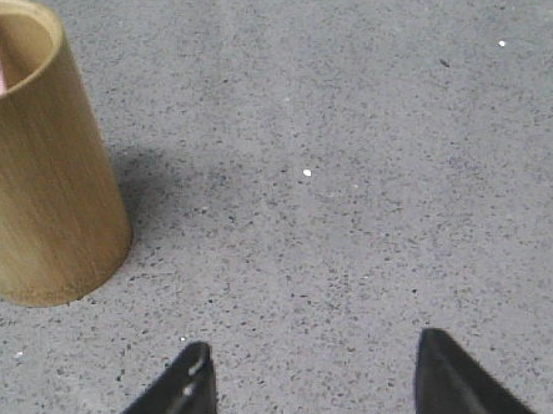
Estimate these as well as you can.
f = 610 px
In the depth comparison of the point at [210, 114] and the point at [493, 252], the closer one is the point at [493, 252].
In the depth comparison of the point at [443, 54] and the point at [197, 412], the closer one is the point at [197, 412].
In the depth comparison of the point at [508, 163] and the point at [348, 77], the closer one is the point at [508, 163].
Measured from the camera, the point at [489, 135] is 401 mm away.
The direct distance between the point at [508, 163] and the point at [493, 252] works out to 74 mm.
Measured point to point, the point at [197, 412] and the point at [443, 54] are 420 mm apart.
